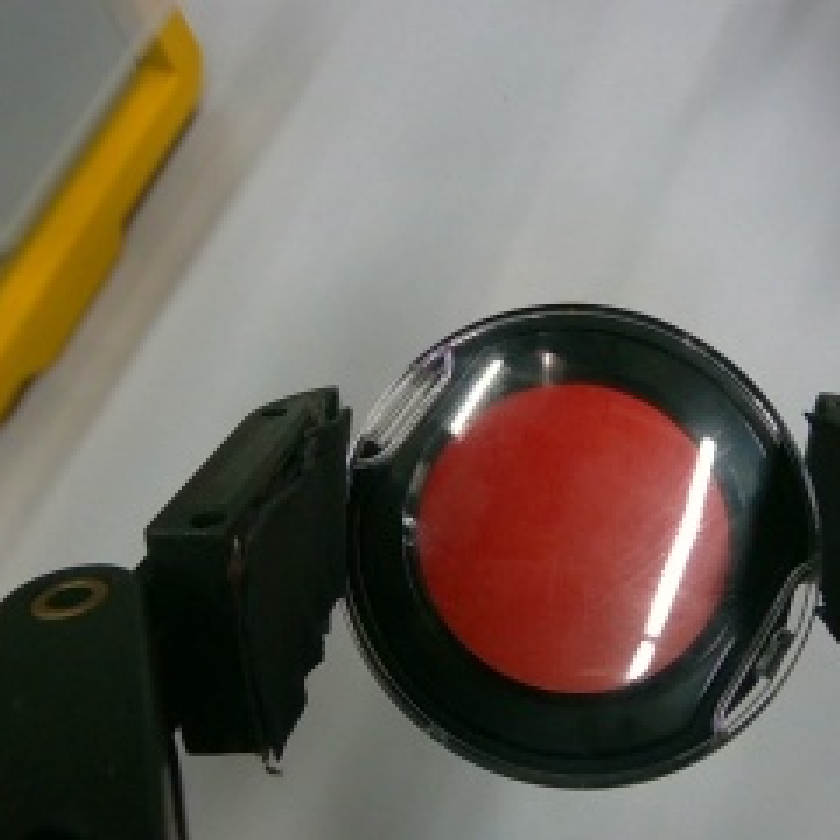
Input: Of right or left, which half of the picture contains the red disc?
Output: Right
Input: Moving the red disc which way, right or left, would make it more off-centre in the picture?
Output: Right
